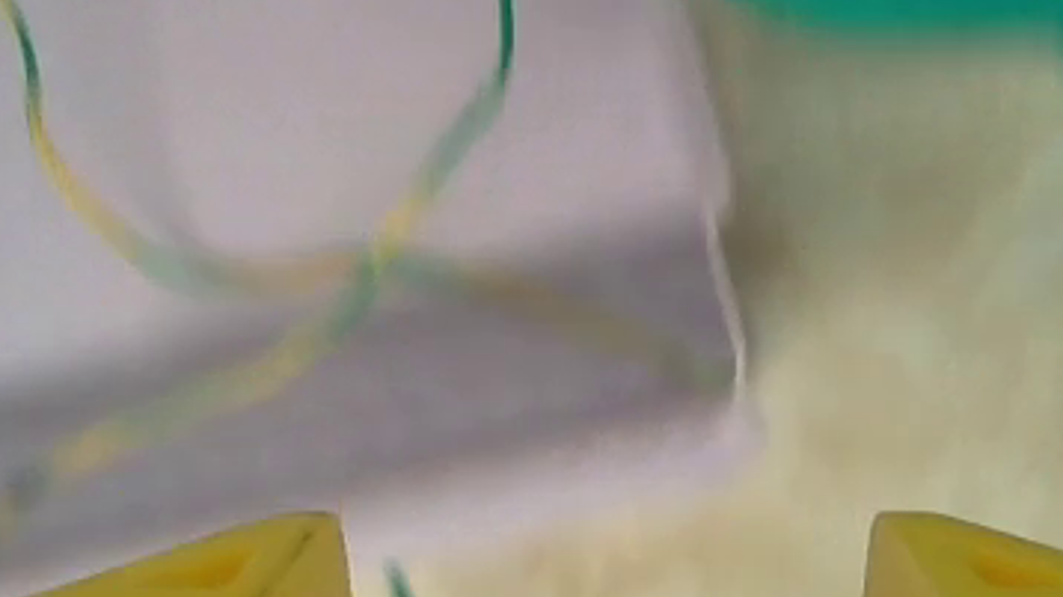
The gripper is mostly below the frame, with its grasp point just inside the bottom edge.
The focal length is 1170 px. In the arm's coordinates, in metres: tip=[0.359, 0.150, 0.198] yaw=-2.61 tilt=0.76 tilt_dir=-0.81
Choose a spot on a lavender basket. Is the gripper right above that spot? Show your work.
Lavender basket: pixel (244, 429)
Where the gripper would land: (774, 501)
Offset right in the image: about -0.132 m
Offset up in the image: about 0.017 m
Image right, in the arm's axes = (cos(yaw), sin(yaw)) = (cos(-2.61), sin(-2.61)) = (-0.862, -0.507)
Image up, in the arm's axes = (-sin(yaw), cos(yaw)) = (0.507, -0.862)
Move = offset right * image right + offset up * image up = -0.132 * (-0.862, -0.507) + 0.017 * (0.507, -0.862) = (0.122, 0.052) m
Goal = tip + move = (0.359, 0.150) + (0.122, 0.052) = (0.481, 0.202) m
Length of the move = sqrt(0.122^2 + 0.052^2) = 0.133 m
Lined up (within 0.02 m)? 0.133 >= 0.02, so no
